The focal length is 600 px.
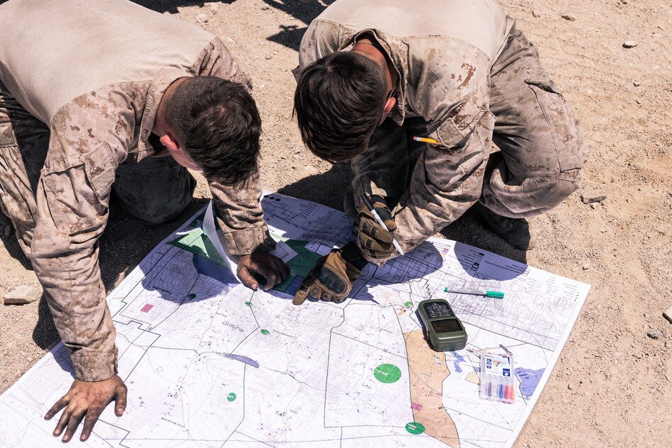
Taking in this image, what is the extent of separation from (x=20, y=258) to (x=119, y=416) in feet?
3.63

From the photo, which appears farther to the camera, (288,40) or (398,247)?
(288,40)

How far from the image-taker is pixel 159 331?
7.23 ft

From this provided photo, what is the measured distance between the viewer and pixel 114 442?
6.11ft

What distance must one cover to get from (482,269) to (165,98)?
1436mm

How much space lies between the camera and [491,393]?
204 cm

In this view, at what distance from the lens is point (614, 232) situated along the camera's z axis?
111 inches

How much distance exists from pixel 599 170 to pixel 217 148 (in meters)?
2.22

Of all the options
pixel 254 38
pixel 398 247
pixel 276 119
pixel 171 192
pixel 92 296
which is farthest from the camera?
pixel 254 38

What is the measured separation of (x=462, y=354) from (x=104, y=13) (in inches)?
68.6

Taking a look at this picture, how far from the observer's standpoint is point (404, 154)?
263cm

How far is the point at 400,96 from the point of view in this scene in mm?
2082

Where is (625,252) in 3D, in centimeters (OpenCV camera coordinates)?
(130, 13, 271)

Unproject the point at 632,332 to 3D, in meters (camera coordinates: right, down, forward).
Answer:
(1.16, 0.42, 2.36)

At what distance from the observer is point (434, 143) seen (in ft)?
7.07

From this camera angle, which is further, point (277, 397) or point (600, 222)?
point (600, 222)

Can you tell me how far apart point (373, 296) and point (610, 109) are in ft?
6.93

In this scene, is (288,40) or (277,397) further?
(288,40)

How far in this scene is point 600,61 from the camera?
4.00m

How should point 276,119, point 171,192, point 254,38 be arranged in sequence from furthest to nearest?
point 254,38 → point 276,119 → point 171,192

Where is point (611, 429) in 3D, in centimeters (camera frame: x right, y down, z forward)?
(93, 70, 203)

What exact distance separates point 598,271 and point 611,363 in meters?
0.50

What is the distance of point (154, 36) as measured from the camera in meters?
2.01
